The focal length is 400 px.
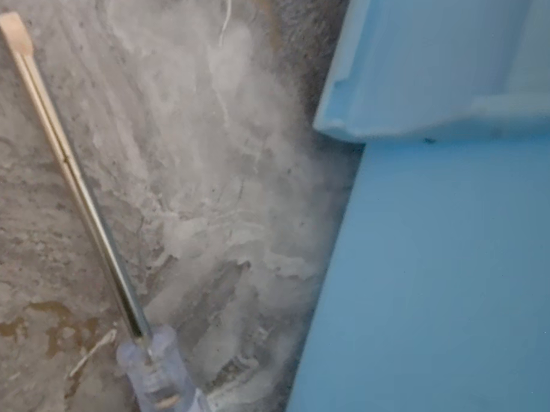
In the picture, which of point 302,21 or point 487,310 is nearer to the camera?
point 487,310

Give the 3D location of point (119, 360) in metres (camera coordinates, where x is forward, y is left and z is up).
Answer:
(0.093, 0.039, -0.036)

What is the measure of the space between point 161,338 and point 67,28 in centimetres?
7.2

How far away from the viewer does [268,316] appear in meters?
0.12

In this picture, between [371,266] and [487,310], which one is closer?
[487,310]

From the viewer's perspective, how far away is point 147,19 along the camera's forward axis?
0.308 ft

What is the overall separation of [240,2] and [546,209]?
0.07 m

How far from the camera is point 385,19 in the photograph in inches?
4.55

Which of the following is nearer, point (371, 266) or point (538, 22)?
point (538, 22)

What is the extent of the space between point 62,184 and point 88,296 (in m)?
0.03

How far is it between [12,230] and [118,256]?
0.083 ft

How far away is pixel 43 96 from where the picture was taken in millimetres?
80

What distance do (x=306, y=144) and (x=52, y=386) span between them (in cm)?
9.0

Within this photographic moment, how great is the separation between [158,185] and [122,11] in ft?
0.12

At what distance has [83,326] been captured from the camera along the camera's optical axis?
0.09m

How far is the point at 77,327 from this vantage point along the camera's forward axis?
8.7cm

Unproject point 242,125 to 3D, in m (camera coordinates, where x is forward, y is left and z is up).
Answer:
(0.110, 0.009, 0.019)

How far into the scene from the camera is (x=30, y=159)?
0.08 meters

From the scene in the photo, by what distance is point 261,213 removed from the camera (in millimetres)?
114

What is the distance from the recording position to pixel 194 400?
100mm

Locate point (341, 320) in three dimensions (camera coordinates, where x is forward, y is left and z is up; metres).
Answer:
(0.113, -0.016, -0.028)
